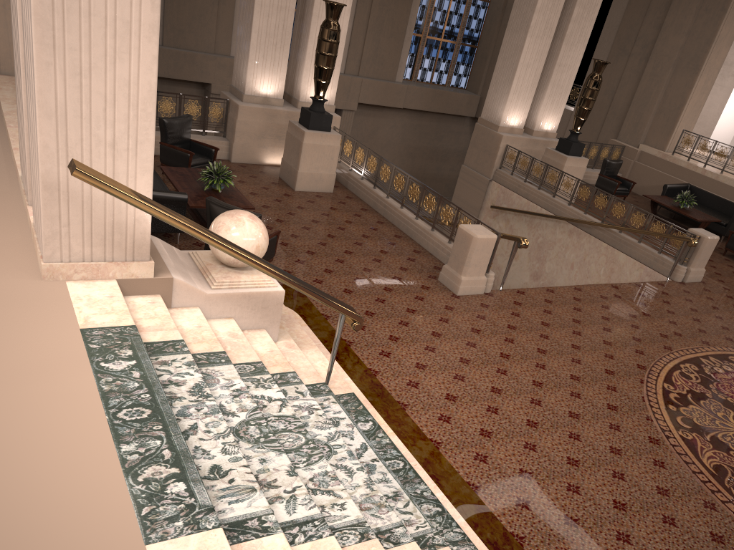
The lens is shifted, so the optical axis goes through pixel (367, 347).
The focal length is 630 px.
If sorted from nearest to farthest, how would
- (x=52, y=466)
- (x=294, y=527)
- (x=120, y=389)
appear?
(x=52, y=466), (x=294, y=527), (x=120, y=389)

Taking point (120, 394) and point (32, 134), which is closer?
point (120, 394)

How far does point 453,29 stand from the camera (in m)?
20.0

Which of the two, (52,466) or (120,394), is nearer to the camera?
(52,466)

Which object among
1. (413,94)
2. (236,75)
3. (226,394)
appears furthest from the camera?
(413,94)

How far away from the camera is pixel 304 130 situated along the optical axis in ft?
32.6

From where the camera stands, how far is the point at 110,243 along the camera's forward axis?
14.5 feet

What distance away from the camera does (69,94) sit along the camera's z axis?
383 cm

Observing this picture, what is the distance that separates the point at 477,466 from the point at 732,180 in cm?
1245

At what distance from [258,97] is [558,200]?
20.0ft

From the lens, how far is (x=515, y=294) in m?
8.52

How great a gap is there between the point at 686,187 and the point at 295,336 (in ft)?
40.7

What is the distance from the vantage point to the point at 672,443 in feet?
20.1

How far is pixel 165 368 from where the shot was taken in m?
4.00

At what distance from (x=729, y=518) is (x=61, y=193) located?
570 centimetres

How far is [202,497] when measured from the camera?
2.96m

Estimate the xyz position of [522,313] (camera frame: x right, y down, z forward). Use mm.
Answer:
(1982, -434, 8029)

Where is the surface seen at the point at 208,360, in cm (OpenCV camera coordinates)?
(-110, 9, 440)

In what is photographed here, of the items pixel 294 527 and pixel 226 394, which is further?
pixel 226 394

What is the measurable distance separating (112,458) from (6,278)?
1.97m

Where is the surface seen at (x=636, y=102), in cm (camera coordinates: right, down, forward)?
(686, -622, 1605)

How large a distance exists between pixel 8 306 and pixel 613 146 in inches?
605

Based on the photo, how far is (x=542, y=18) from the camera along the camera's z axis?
41.8 feet
